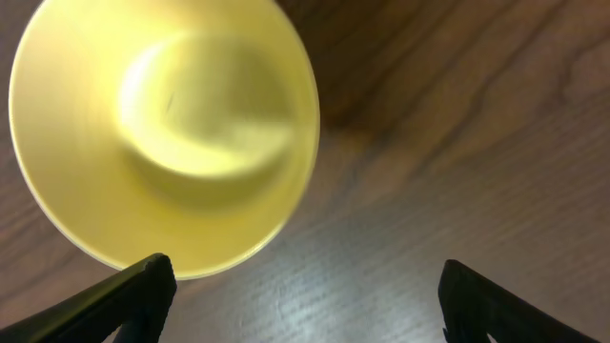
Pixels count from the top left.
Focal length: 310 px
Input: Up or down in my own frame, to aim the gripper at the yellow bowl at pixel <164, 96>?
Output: up
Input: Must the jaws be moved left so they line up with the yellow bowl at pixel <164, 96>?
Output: yes
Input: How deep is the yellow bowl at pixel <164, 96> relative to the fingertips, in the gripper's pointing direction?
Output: 9 cm
